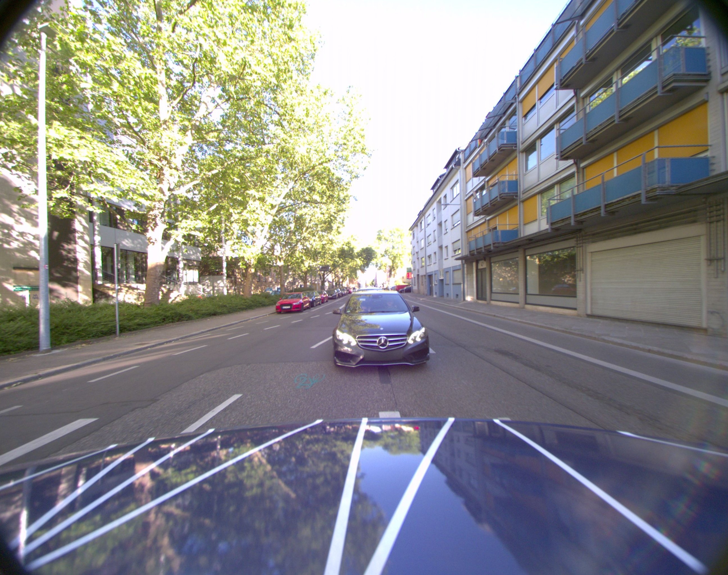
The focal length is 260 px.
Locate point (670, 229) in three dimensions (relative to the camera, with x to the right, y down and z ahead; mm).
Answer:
(8602, -1717, 7214)

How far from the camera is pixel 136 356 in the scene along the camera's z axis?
290 inches

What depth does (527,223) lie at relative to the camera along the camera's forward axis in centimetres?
1384

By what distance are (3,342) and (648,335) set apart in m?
17.2

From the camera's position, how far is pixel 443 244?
95.4ft

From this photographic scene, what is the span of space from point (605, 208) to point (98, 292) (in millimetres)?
26291

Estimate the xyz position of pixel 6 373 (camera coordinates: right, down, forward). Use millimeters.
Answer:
(-7952, 1837, 5655)

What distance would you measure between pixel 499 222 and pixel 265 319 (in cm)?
1605

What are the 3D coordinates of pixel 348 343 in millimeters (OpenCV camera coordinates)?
(-308, 962, 4617)

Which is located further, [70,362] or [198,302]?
[198,302]

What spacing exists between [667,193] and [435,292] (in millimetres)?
26762

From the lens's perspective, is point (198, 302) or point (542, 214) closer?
point (542, 214)

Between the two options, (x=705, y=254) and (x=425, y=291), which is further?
(x=425, y=291)

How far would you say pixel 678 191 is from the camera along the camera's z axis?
6346 millimetres

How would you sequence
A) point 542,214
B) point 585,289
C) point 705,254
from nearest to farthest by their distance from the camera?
point 705,254 < point 585,289 < point 542,214

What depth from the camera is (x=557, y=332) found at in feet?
28.2

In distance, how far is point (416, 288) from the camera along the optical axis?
4694 cm

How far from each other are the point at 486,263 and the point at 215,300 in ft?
62.8

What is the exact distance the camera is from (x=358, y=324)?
5248mm

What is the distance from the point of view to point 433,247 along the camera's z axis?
110 feet

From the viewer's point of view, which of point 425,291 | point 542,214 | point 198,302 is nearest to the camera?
point 542,214

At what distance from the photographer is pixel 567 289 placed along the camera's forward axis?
1809 cm

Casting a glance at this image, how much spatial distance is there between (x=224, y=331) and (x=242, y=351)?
515 cm
